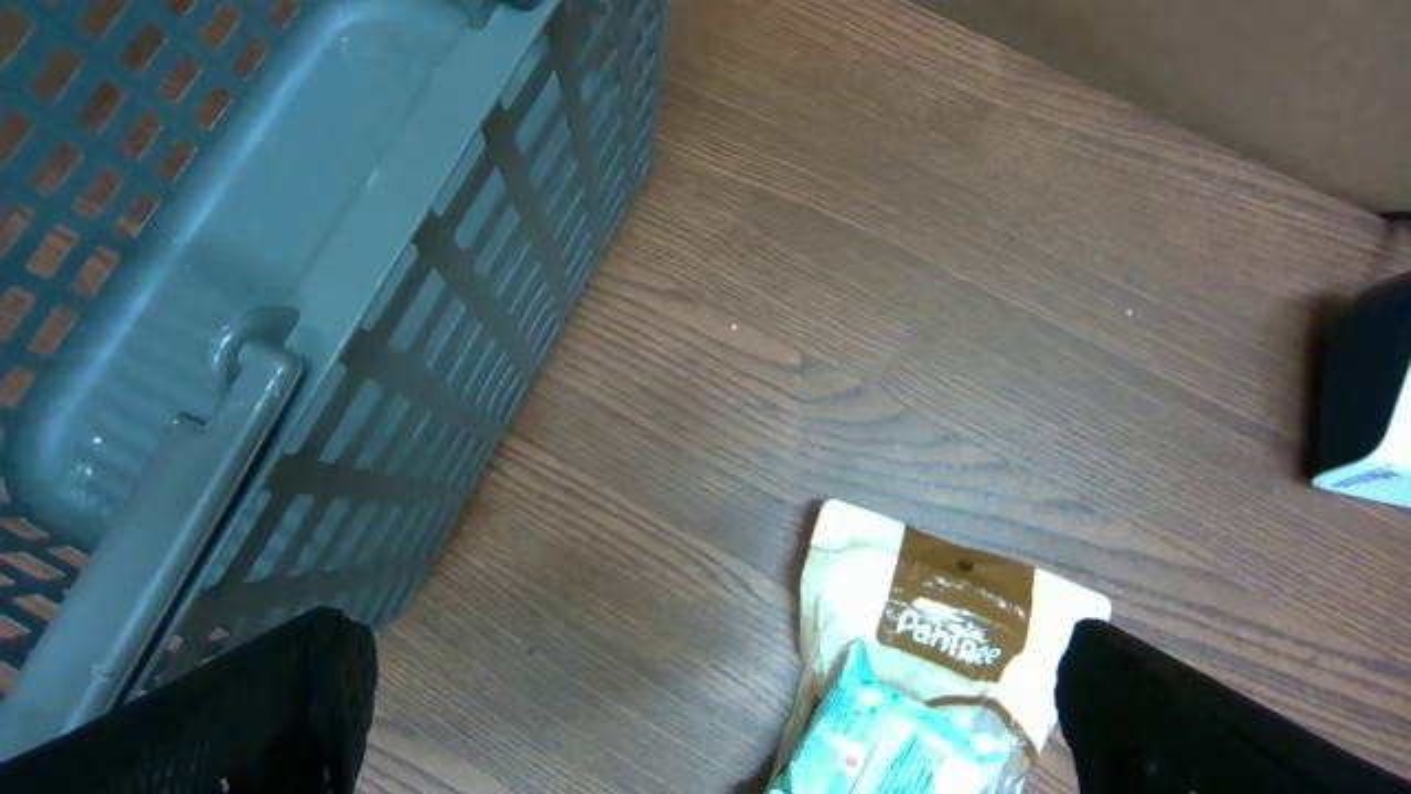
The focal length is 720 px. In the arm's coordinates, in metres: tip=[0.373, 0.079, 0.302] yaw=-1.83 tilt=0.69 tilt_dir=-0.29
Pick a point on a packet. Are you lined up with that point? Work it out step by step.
Packet: at (938, 620)
Going straight down, the gripper lands at: (686, 587)
Offset right in the image ≈ 0.124 m
Offset up in the image ≈ -0.014 m
Image right, in the arm's axes = (cos(yaw), sin(yaw)) = (cos(-1.83), sin(-1.83)) = (-0.256, -0.967)
Image up, in the arm's axes = (-sin(yaw), cos(yaw)) = (0.967, -0.256)
Move = offset right × image right + offset up × image up = 0.124 × (-0.256, -0.967) + (-0.014) × (0.967, -0.256) = (-0.045, -0.116) m
Goal = tip + move = (0.373, 0.079) + (-0.045, -0.116) = (0.328, -0.037) m
Length of the move = √((-0.045)² + (-0.116)²) = 0.124 m
Lined up (within 0.02 m)? 0.124 ≥ 0.02, so no
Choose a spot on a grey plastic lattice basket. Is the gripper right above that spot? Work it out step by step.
Grey plastic lattice basket: at (320, 186)
Going straight down, the gripper lands at: (686, 587)
Offset right in the image ≈ -0.219 m
Offset up in the image ≈ 0.226 m
Image right, in the arm's axes = (cos(yaw), sin(yaw)) = (cos(-1.83), sin(-1.83)) = (-0.256, -0.967)
Image up, in the arm's axes = (-sin(yaw), cos(yaw)) = (0.967, -0.256)
Move = offset right × image right + offset up × image up = -0.219 × (-0.256, -0.967) + 0.226 × (0.967, -0.256) = (0.275, 0.154) m
Goal = tip + move = (0.373, 0.079) + (0.275, 0.154) = (0.648, 0.233) m
Length of the move = √(0.275² + 0.154²) = 0.315 m
Lined up (within 0.02 m)? 0.315 ≥ 0.02, so no
